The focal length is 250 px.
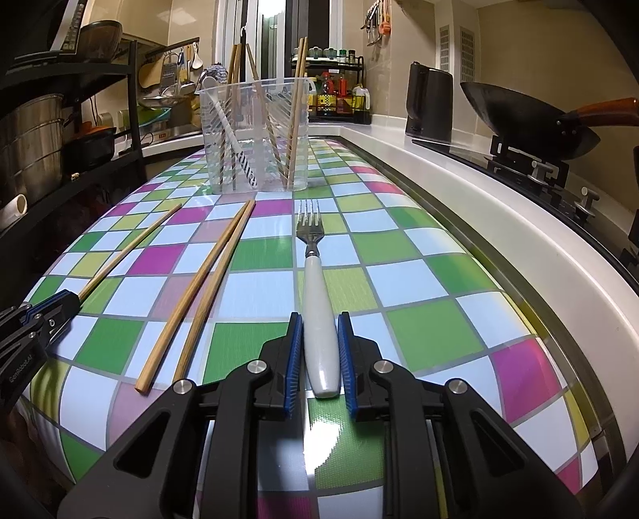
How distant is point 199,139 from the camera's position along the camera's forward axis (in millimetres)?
770

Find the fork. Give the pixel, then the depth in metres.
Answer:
(318, 304), 0.136 metres

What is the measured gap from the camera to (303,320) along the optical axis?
129mm

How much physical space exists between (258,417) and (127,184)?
3.887 ft

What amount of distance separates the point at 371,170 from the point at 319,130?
522mm

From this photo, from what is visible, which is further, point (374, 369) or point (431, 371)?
point (431, 371)

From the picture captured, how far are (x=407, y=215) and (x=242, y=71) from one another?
155.7 cm

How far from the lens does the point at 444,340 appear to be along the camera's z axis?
12.1 centimetres

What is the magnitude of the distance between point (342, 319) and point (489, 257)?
16.1 cm

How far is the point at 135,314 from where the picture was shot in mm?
133

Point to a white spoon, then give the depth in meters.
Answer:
(224, 116), 0.265 meters

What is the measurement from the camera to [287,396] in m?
0.071

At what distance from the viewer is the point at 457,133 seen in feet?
2.644

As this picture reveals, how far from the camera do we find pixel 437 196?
263mm

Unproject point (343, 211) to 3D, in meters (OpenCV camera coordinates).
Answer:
(0.026, -0.054, 0.262)

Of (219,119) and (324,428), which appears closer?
(324,428)

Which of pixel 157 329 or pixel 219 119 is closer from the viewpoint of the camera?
pixel 157 329

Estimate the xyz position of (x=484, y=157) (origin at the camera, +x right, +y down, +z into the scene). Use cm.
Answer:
(37.9, -23.9, 43.1)

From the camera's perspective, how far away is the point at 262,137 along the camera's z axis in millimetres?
288
